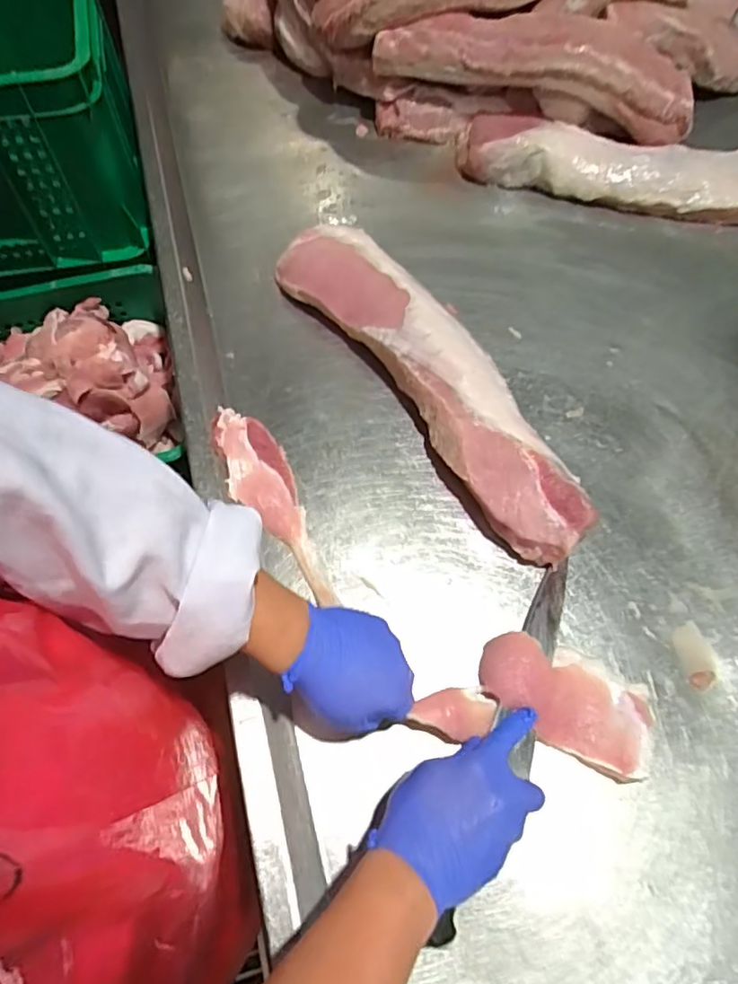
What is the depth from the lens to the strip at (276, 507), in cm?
59.5
